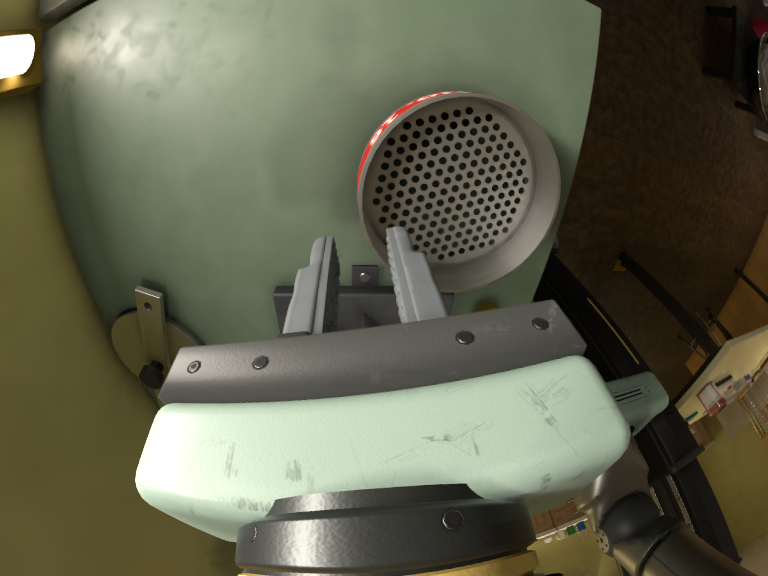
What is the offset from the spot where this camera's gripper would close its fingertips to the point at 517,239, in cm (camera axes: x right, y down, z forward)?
(12.8, -2.2, 9.1)

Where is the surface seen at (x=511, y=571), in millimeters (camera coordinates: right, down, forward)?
(19, 42, 30)

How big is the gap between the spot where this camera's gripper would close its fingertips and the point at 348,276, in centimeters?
12.5

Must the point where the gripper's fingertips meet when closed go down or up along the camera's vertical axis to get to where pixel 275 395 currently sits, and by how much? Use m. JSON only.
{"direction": "down", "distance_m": 0.045}

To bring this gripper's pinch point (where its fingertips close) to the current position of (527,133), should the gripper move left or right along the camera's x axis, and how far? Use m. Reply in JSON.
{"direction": "right", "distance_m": 0.120}

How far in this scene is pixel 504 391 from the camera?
0.06 meters

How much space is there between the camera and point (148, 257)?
0.813ft

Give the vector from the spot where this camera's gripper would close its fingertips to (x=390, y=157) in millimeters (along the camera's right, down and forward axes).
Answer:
(16, -74, 51)

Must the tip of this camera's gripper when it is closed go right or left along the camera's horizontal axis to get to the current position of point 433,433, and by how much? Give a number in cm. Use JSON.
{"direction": "right", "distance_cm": 2.0}

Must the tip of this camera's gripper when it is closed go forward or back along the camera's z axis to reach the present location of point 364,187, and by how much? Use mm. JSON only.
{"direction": "forward", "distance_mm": 62}

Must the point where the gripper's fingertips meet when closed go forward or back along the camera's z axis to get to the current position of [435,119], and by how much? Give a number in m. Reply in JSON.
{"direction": "forward", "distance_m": 0.047}

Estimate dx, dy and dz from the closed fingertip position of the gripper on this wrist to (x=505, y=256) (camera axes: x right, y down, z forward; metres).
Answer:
(0.117, -0.006, 0.093)

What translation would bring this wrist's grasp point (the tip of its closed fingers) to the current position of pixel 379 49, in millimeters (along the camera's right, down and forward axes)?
(8, -147, 13)

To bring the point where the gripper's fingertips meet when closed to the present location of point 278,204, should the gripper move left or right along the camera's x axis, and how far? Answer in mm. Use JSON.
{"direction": "left", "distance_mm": 74}

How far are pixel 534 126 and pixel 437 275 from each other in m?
0.14

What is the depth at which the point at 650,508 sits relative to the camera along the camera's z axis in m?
0.26

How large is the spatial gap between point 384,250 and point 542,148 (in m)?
0.15

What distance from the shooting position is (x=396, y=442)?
0.170ft

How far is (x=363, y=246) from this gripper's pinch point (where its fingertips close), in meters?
0.11

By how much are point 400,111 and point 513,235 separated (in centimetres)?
14.8
